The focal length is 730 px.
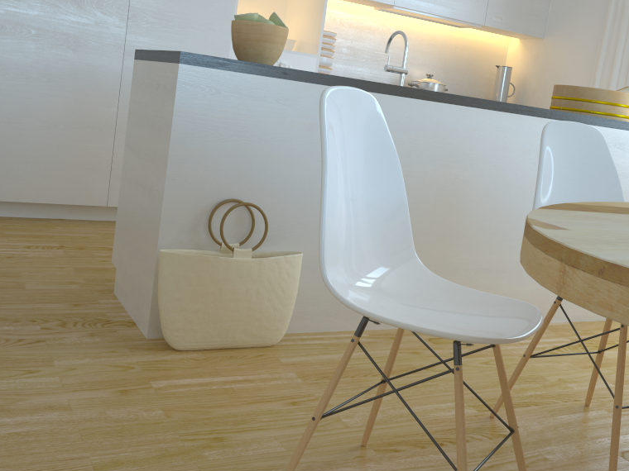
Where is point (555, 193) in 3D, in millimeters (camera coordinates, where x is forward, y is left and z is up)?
(2155, -718, 124)

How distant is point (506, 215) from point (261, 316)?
1202mm

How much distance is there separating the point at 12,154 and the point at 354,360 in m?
2.30

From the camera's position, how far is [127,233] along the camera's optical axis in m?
2.78

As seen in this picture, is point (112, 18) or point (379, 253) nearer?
point (379, 253)

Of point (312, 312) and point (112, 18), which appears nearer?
point (312, 312)

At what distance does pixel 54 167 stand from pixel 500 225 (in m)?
2.36

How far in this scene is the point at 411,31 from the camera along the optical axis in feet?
17.8

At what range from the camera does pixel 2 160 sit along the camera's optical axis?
3.81m

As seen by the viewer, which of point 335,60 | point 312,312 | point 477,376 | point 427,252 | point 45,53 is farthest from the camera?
point 335,60

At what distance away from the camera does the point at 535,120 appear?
3029 millimetres

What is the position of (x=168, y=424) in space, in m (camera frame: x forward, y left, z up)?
(1.91, 0.37, -0.47)

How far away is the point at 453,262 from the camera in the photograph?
300cm

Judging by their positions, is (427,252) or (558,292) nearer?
(558,292)

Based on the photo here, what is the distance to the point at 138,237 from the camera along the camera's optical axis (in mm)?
2628

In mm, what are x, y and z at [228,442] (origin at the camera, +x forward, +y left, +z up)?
(1857, 211, -506)

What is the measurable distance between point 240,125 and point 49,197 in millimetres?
1926

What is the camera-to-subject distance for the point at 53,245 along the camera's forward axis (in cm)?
351

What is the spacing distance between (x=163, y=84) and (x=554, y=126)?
1.27 metres

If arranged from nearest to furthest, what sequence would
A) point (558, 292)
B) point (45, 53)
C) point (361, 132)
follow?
point (558, 292) → point (361, 132) → point (45, 53)

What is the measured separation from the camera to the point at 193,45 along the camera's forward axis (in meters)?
4.11

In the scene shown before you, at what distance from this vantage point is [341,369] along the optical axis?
5.06 feet

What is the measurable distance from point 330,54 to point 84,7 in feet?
5.58
